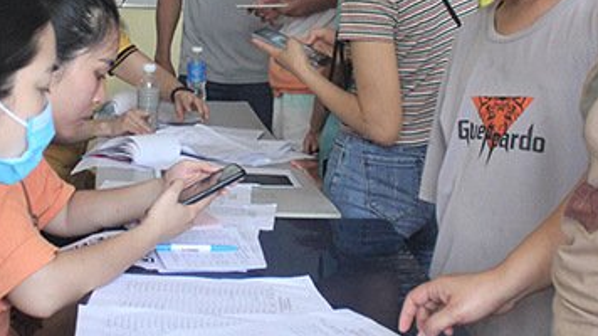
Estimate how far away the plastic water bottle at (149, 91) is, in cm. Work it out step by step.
Endpoints: (151, 61), (151, 129)
Physical size ≈ 18.8 cm
Size in the image = 129 - 61 = 68 px
Focal length ≈ 1000 px
Depth = focal length * physical size / size in the image = 1000 * 18.8 / 68 = 276.5 cm
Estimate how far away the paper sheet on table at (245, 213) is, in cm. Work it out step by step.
Endpoints: (206, 212), (275, 218)
Physical size ≈ 12.4 cm
Size in the image = sqrt((275 - 206)^2 + (218 - 212)^2) = 69 px
Depth = focal length * physical size / size in the image = 1000 * 12.4 / 69 = 179.7 cm
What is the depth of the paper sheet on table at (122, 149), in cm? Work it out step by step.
Endpoints: (86, 156), (181, 156)
Physical size ≈ 21.4 cm
Size in the image = 181 - 86 = 95 px
Depth = focal length * physical size / size in the image = 1000 * 21.4 / 95 = 225.3 cm
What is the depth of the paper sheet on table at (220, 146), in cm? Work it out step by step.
Endpoints: (156, 131), (301, 157)
Physical size ≈ 35.8 cm
Size in the image = sqrt((301 - 156)^2 + (157 - 131)^2) = 147 px
Depth = focal length * physical size / size in the image = 1000 * 35.8 / 147 = 243.5 cm
